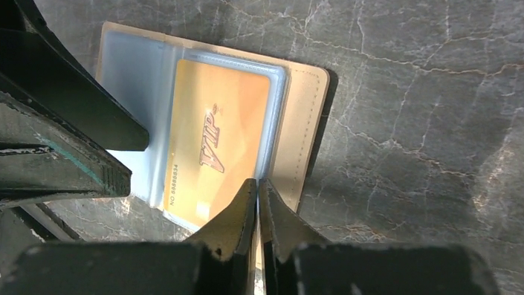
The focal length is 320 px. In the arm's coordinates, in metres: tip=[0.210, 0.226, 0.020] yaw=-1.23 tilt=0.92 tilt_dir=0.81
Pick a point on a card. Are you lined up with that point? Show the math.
Card: pixel (221, 94)
Spot straight below the gripper: (270, 180)
Offset right in the image ≈ -0.022 m
Offset up in the image ≈ 0.043 m
Image right, in the arm's axes = (cos(yaw), sin(yaw)) = (cos(-1.23), sin(-1.23)) = (0.334, -0.942)
Image up, in the arm's axes = (-sin(yaw), cos(yaw)) = (0.942, 0.334)
Move = offset right * image right + offset up * image up = -0.022 * (0.334, -0.942) + 0.043 * (0.942, 0.334) = (0.033, 0.035) m
New position = tip + move = (0.210, 0.226) + (0.033, 0.035) = (0.243, 0.261) m
Distance to move = sqrt(0.033^2 + 0.035^2) = 0.048 m
Lined up (within 0.02 m)? 0.048 >= 0.02, so no
